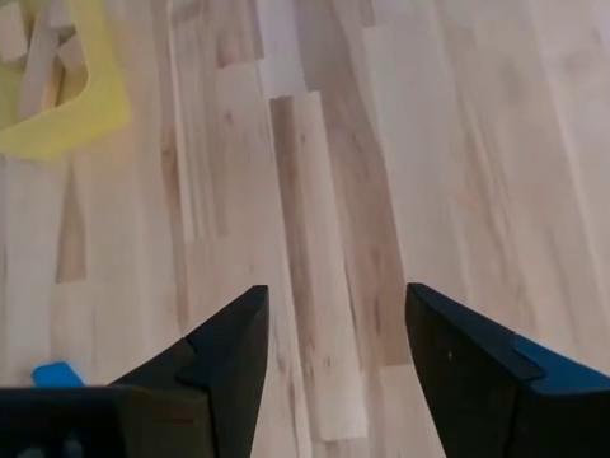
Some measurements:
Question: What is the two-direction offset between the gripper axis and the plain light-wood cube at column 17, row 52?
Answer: 28.6 cm left, 7.7 cm up

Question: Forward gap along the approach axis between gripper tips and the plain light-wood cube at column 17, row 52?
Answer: 33.2 cm

